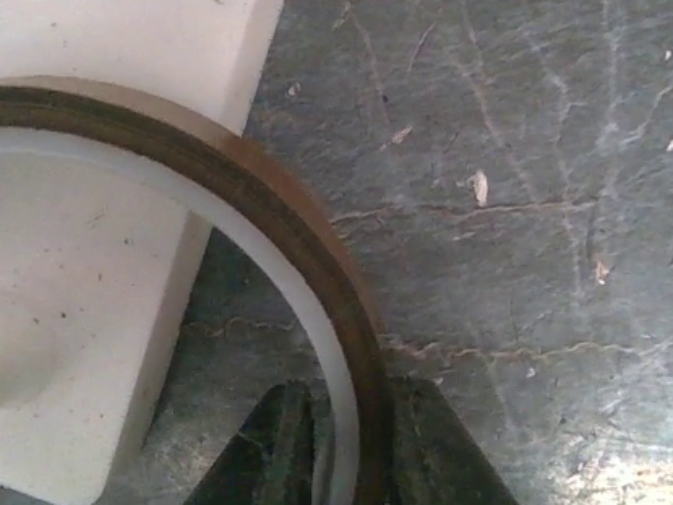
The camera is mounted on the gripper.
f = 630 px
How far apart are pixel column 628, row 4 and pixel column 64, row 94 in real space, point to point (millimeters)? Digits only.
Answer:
82
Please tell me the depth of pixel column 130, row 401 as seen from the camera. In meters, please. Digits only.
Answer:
0.094
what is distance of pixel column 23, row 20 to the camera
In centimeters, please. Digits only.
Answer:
8.8
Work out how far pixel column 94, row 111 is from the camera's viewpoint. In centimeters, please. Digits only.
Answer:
7.8
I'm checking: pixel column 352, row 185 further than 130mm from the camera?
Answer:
No.
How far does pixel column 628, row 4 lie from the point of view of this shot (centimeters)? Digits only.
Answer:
9.3
